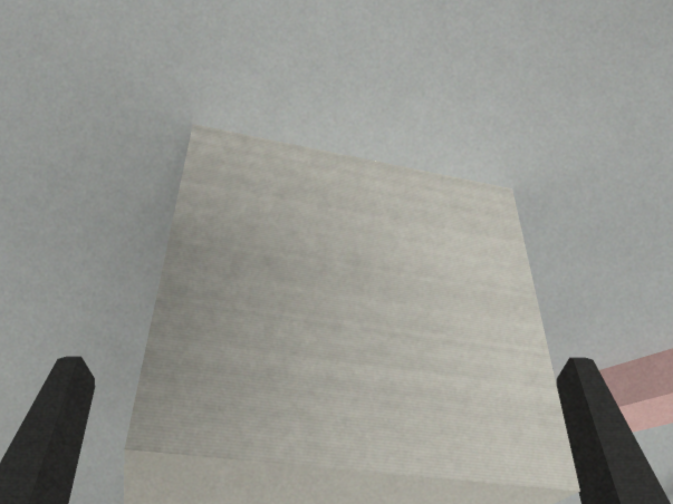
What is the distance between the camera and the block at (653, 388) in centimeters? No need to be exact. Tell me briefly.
Close to 17cm.
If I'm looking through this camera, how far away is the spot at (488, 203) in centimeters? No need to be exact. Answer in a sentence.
The camera is 11cm from the spot at (488, 203).
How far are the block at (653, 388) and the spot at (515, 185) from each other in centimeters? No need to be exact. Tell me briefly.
About 9cm, straight-line.
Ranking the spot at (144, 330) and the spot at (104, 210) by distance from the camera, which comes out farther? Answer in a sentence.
I think the spot at (144, 330).
